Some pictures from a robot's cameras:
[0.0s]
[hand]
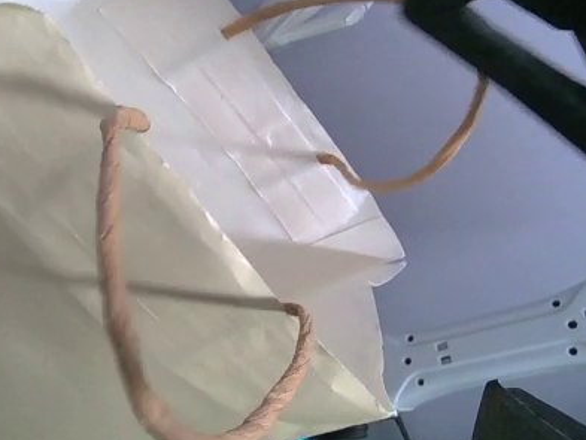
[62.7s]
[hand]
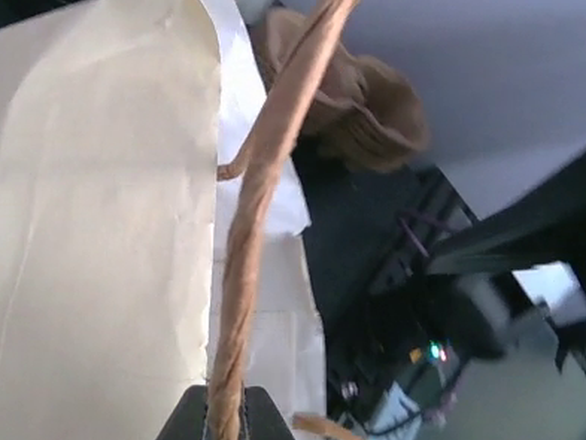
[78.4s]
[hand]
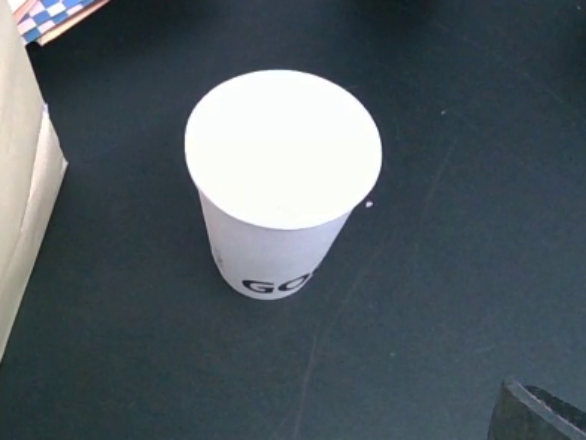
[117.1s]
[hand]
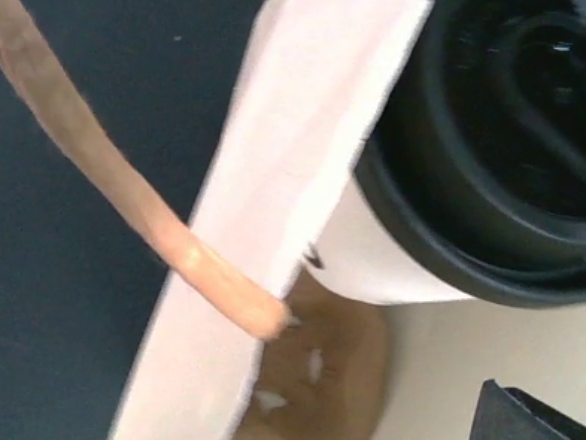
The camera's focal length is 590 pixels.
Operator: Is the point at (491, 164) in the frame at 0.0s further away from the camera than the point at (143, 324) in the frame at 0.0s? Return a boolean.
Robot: true
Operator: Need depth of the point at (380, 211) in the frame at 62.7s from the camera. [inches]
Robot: about 27 inches
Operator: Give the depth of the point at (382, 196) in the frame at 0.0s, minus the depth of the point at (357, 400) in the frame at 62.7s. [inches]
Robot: 12 inches
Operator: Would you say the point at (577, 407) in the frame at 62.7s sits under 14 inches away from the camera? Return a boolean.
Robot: false
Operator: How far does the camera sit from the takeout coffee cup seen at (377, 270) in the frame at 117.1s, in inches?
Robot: about 7 inches
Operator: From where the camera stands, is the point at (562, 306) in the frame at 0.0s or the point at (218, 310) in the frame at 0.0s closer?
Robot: the point at (218, 310) in the frame at 0.0s
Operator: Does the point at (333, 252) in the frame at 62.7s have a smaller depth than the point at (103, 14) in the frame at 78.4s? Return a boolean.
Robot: false
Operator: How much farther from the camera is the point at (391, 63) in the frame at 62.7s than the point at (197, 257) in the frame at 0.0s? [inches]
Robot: 23 inches
